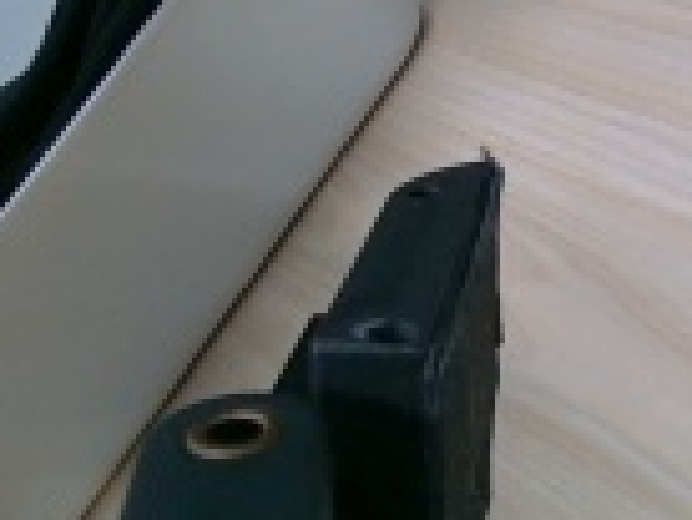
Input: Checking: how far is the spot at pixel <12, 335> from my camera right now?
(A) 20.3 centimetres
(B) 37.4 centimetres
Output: (B) 37.4 centimetres
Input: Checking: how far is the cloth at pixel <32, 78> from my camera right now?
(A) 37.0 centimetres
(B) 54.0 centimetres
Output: (A) 37.0 centimetres
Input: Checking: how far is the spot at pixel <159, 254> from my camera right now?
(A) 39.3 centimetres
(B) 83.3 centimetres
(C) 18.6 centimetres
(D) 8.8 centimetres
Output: (A) 39.3 centimetres
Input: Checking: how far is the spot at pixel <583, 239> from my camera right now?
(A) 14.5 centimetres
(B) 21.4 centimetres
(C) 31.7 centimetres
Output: (C) 31.7 centimetres
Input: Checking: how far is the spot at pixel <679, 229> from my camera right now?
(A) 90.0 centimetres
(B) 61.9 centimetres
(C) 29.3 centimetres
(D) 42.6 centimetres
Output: (C) 29.3 centimetres
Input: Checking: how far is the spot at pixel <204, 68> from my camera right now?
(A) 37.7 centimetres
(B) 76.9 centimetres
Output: (A) 37.7 centimetres
